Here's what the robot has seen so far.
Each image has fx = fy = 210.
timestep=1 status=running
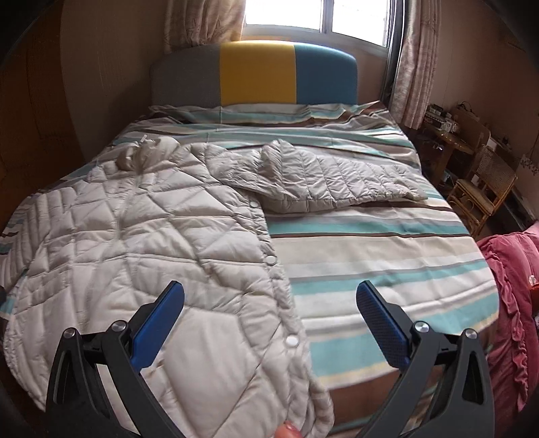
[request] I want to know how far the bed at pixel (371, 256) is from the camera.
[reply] 11.8 inches.
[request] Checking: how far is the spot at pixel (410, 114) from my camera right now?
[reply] 40.0 inches.
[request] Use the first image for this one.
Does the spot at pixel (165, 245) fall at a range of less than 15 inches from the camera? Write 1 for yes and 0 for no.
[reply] 1
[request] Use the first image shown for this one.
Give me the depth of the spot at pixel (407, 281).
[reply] 10.3 inches.
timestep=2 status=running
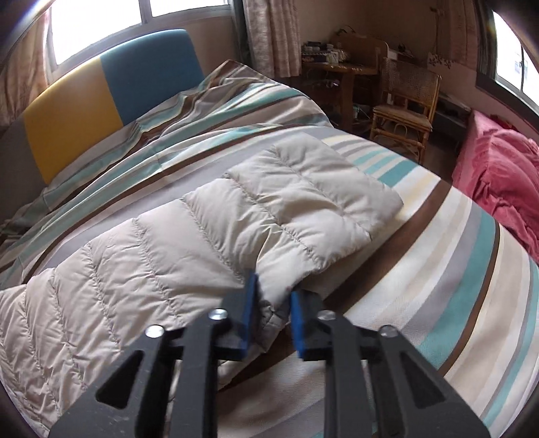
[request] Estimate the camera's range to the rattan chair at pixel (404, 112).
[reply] 37.3 inches.
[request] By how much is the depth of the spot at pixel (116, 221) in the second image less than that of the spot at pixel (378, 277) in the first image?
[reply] 3.6 inches.
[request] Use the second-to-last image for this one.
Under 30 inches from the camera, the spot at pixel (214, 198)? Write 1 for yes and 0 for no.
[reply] 1
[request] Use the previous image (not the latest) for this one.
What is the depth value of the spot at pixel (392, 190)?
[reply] 15.4 inches.
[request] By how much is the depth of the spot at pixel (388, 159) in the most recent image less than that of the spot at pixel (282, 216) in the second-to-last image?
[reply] 5.1 inches.
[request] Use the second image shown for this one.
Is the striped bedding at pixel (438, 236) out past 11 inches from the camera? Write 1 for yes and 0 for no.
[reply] 0
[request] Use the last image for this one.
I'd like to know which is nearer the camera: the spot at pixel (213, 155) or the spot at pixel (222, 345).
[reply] The spot at pixel (222, 345).
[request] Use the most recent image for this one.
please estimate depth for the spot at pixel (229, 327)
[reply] 2.8 inches.
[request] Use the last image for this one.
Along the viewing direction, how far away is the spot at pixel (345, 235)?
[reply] 4.8 inches.
